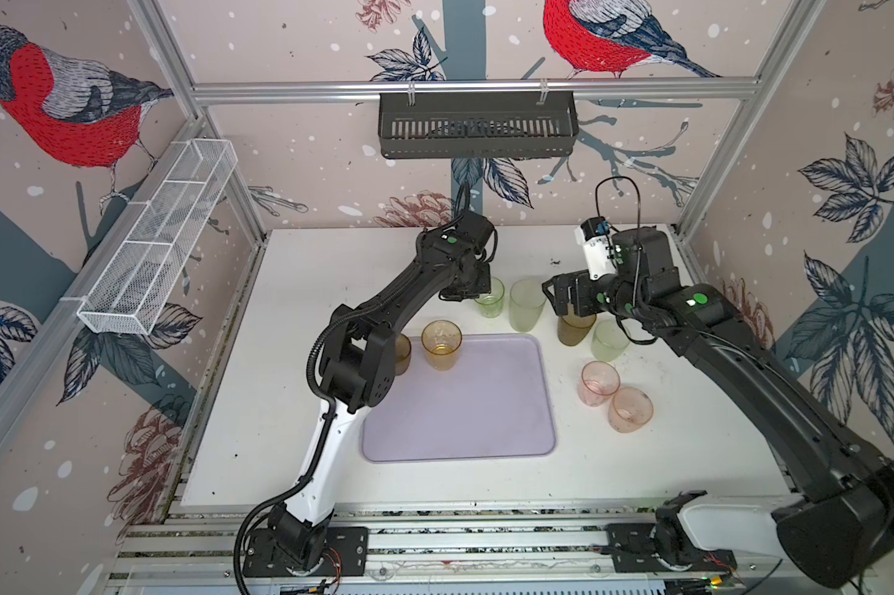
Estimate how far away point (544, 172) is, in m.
1.15
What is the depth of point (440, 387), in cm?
92.5
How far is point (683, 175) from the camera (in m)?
1.14
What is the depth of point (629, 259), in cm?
58.0
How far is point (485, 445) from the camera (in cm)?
85.4
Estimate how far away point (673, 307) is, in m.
0.52
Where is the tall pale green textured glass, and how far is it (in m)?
(525, 304), 0.931 m
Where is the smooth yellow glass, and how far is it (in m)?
(441, 338), 0.981 m
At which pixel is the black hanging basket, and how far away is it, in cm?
(510, 124), 107.7 cm
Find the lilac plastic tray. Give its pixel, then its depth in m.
(464, 397), 0.917 m
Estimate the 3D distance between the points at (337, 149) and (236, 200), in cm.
30.9
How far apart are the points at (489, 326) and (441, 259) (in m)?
0.36
